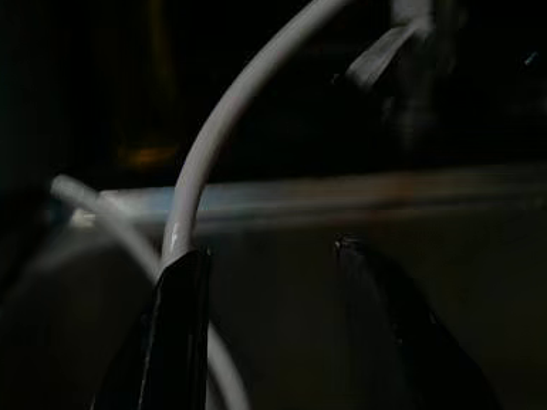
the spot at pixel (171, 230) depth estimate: 0.217 m
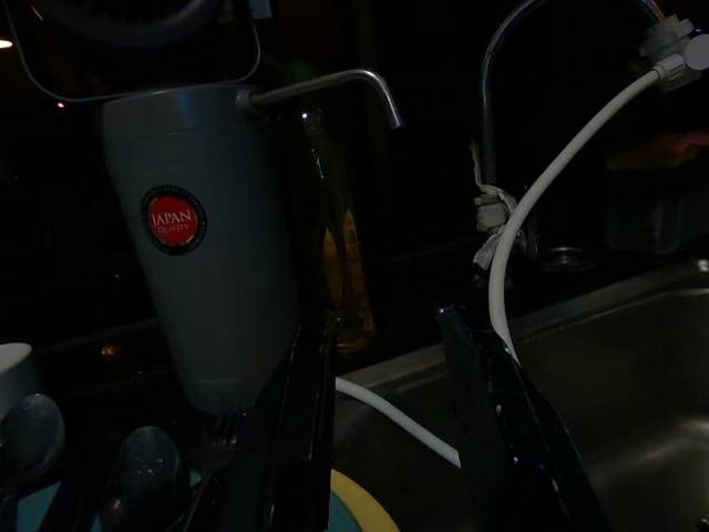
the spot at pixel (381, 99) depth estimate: 0.264 m
